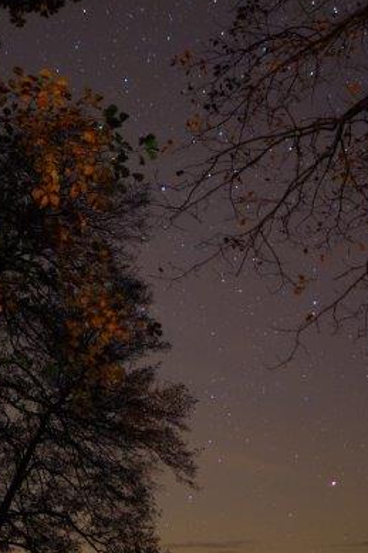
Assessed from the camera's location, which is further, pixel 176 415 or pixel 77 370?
pixel 176 415

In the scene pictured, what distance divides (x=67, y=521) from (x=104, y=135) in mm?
8248

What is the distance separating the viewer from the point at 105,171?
8074 mm

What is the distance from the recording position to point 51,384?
14.6 meters

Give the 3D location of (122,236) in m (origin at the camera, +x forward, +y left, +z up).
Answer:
(14.52, 0.93, 0.60)

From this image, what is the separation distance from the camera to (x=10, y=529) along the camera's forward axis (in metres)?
14.3

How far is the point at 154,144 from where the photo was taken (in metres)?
7.62

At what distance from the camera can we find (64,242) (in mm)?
7781

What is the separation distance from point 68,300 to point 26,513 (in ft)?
23.1

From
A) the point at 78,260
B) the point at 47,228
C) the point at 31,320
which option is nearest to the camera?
the point at 47,228

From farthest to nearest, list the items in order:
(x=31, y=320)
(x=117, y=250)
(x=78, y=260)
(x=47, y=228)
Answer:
(x=117, y=250) → (x=31, y=320) → (x=78, y=260) → (x=47, y=228)

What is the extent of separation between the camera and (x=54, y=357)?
11.3 m

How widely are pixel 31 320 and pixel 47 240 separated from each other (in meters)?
3.72

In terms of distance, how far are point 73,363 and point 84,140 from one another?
2202 mm

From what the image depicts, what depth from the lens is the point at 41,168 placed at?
7.88m

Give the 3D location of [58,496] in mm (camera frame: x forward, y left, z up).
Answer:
(14634, 1901, -3343)

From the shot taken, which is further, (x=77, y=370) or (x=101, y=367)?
(x=77, y=370)

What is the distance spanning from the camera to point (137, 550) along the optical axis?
14.8m

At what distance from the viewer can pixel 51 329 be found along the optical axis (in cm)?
941

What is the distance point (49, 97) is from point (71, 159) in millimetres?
562

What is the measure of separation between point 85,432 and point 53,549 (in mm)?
1784

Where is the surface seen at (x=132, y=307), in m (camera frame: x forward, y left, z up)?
(14.75, 0.79, -0.48)

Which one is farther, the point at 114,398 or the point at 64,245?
the point at 114,398
